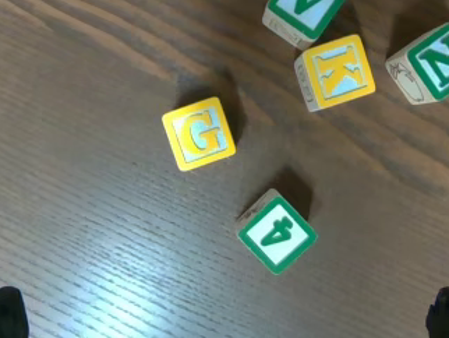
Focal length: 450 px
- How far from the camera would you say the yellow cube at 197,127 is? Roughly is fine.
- That's 0.22 m.
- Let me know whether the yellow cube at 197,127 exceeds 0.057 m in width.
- nope
